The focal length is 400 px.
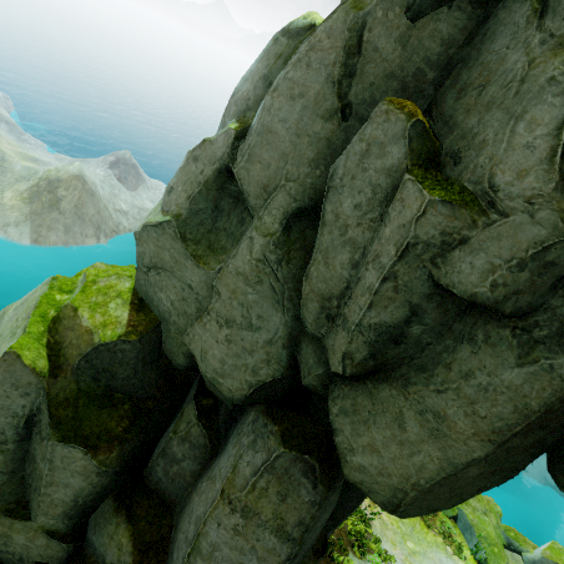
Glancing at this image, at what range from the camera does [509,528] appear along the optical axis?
2300cm

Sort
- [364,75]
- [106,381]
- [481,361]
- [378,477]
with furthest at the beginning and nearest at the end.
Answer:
[106,381]
[378,477]
[364,75]
[481,361]

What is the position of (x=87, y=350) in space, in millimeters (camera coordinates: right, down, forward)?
(-4123, 1422, 8667)

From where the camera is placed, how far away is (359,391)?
230 inches

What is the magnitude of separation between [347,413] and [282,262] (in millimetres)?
2466

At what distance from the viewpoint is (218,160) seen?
657cm

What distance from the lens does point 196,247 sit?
7302mm

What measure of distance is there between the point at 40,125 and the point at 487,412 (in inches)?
3129

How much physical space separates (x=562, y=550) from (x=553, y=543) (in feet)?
1.43

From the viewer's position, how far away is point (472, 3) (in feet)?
14.8

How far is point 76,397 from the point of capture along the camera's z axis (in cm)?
880

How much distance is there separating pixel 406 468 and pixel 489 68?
5.14m

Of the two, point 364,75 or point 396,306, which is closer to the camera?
point 396,306

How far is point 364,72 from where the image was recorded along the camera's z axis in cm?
517

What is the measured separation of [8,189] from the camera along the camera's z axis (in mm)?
37815

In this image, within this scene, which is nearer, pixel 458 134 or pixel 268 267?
pixel 458 134

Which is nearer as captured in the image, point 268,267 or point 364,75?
point 364,75

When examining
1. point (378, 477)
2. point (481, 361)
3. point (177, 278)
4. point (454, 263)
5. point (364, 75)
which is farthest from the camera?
point (177, 278)

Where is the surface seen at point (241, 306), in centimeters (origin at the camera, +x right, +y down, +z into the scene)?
(-69, 40, 686)

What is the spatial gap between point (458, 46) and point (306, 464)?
6.79 m

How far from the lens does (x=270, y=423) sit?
758 cm

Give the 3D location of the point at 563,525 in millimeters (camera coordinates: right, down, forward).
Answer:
(25755, 22181, 37451)

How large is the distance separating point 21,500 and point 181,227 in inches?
301
